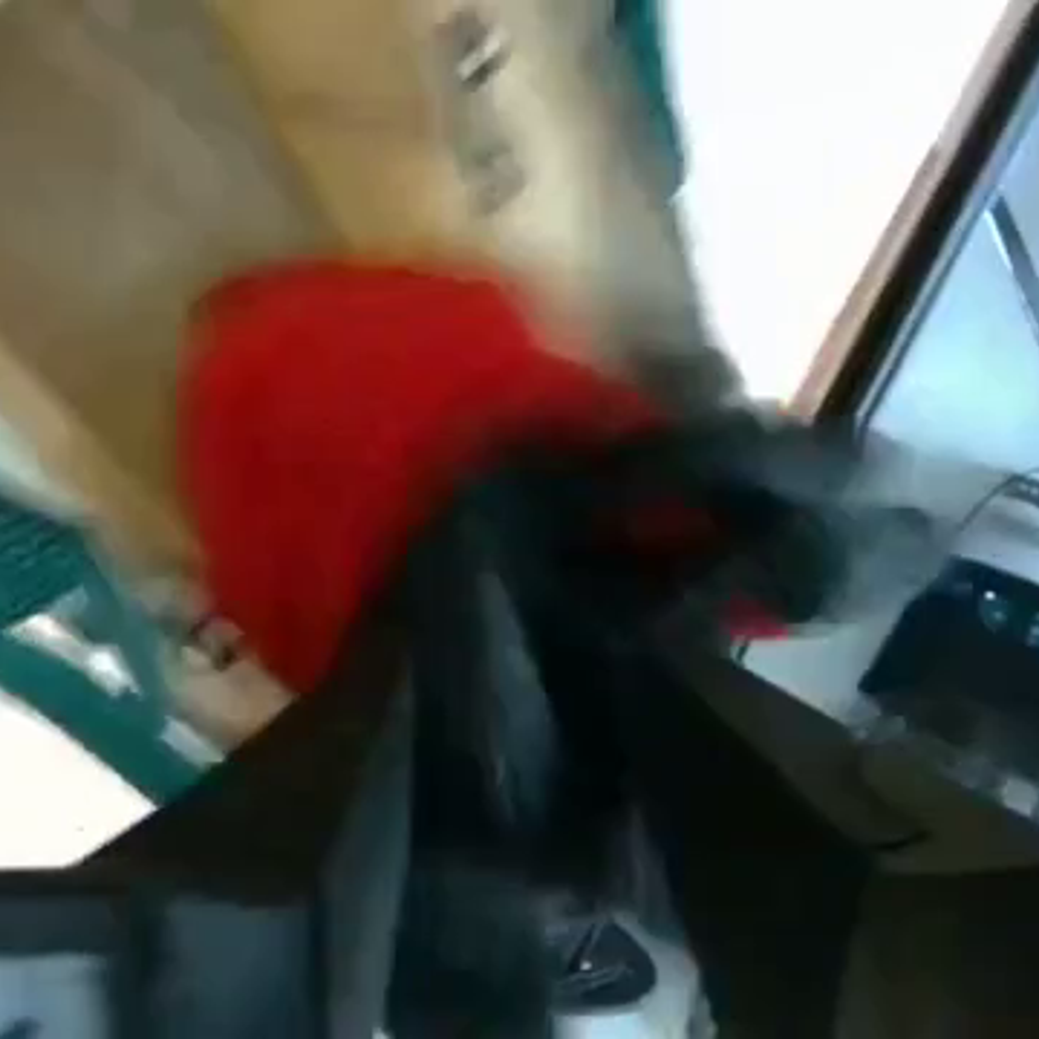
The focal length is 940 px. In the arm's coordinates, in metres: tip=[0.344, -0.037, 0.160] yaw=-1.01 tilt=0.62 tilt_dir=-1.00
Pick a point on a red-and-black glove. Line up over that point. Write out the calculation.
Red-and-black glove: at (353, 434)
Going straight down, the gripper lands at: (538, 669)
Error right in the picture ≈ -0.007 m
Error up in the picture ≈ 0.023 m
Picture right, in the arm's axes = (cos(yaw), sin(yaw)) = (cos(-1.01), sin(-1.01)) = (0.532, -0.847)
Picture up, in the arm's axes = (-sin(yaw), cos(yaw)) = (0.847, 0.532)
Move = error right * picture right + error up * picture up = -0.007 * (0.532, -0.847) + 0.023 * (0.847, 0.532) = (0.016, 0.018) m
Target = tip + move = (0.344, -0.037) + (0.016, 0.018) = (0.360, -0.019) m
Distance to move = sqrt(0.016^2 + 0.018^2) = 0.024 m
Lined up before moving (within 0.02 m)? 0.024 >= 0.02, so no
